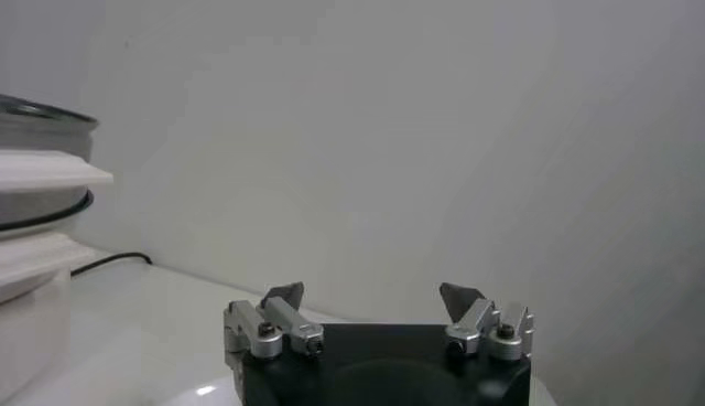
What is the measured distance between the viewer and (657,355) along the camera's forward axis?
48.4 centimetres

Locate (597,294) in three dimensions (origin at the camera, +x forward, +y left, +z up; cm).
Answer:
(48.1, -32.4, -12.0)

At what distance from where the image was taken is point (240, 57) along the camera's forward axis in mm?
518

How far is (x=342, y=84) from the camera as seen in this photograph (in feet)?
1.61

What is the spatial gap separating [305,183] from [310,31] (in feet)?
0.69

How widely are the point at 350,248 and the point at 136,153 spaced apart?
1.194 feet

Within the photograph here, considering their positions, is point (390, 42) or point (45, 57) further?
point (45, 57)

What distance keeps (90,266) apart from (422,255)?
46.4 centimetres

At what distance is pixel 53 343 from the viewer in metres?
0.31

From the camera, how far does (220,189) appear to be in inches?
21.22

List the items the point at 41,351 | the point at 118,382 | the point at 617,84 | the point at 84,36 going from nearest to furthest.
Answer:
1. the point at 41,351
2. the point at 118,382
3. the point at 617,84
4. the point at 84,36

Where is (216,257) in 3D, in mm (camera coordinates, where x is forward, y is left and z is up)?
(555, 216, -82)

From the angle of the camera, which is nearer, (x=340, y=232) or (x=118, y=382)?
(x=118, y=382)

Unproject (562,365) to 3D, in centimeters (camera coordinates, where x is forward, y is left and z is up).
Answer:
(50.2, -28.9, -22.6)

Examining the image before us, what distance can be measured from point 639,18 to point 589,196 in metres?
0.22

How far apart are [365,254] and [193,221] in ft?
0.88

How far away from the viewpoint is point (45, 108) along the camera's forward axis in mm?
367

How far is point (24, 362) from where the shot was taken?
0.905ft

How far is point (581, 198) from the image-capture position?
0.46 m

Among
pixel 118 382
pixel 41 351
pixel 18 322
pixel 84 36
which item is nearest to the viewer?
pixel 18 322

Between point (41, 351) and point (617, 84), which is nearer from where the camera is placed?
point (41, 351)

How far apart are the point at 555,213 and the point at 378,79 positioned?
29.2 centimetres

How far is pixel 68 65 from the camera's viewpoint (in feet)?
1.83
